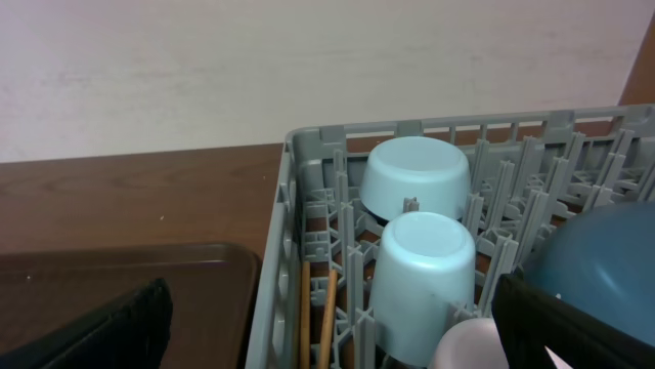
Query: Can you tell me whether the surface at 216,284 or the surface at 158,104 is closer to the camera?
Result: the surface at 216,284
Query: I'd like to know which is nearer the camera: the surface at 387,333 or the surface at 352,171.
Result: the surface at 387,333
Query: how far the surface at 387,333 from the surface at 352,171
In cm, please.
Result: 23.7cm
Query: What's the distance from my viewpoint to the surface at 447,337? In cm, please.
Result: 15.4cm
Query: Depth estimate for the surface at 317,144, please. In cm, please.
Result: 41.0cm
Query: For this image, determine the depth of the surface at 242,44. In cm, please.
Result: 53.5cm
